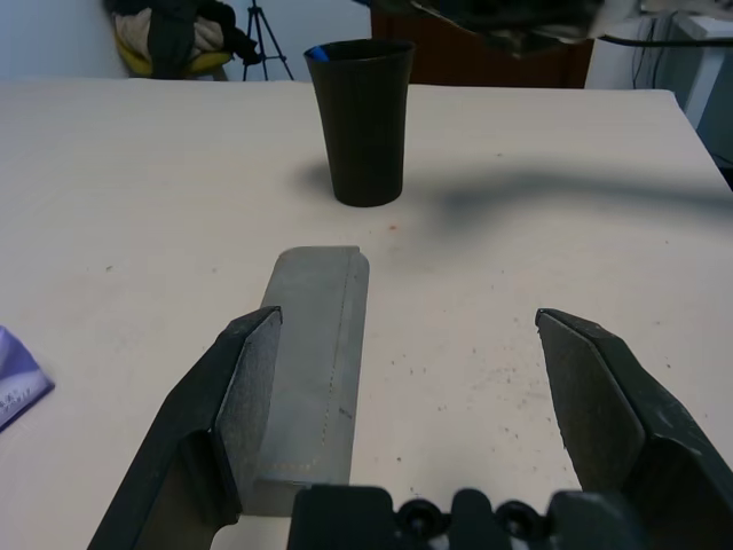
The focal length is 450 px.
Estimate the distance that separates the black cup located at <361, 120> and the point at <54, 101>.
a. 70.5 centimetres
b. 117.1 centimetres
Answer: a
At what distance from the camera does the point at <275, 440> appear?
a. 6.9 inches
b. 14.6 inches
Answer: a
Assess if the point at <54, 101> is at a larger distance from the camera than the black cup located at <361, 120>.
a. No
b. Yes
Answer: b
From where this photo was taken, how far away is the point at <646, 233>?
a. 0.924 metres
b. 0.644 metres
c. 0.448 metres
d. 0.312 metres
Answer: d
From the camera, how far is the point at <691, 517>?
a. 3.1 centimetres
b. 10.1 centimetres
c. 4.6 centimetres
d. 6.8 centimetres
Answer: d
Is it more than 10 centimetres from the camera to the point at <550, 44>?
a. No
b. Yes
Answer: b
